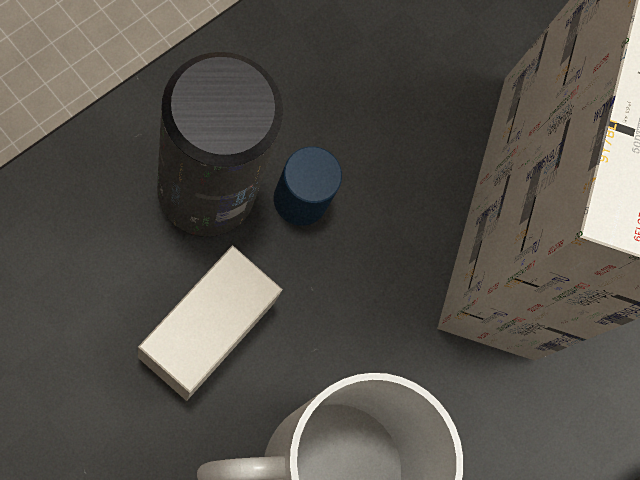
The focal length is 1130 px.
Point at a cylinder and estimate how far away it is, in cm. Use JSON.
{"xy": [307, 185], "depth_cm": 57.8}
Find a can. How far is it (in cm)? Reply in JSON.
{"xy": [215, 141], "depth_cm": 48.6}
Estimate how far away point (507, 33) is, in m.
0.671
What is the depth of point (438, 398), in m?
0.612
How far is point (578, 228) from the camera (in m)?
0.424
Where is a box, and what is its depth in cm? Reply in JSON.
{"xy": [208, 322], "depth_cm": 56.1}
